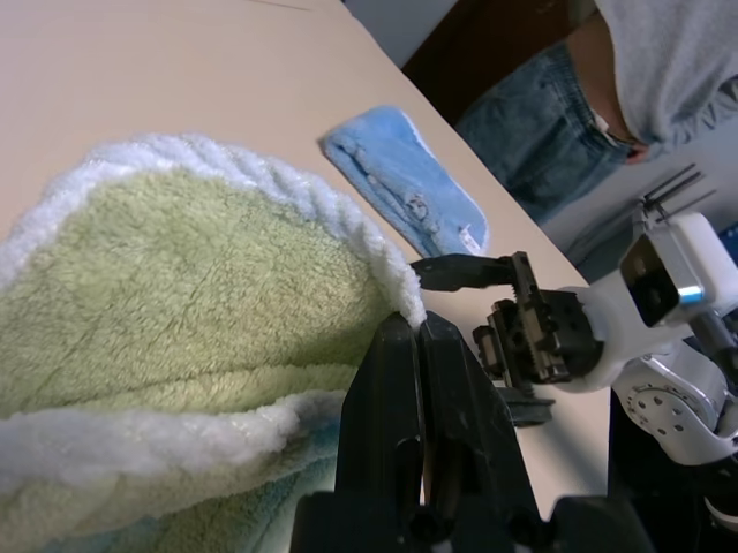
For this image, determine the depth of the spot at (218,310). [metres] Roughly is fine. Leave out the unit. 0.10
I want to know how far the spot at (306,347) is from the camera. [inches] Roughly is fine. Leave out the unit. 4
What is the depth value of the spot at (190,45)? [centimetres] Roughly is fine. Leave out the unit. 36
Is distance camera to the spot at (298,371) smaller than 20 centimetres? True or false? true
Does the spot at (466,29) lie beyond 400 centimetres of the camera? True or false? false
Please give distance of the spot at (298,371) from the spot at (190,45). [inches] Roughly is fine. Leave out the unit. 14
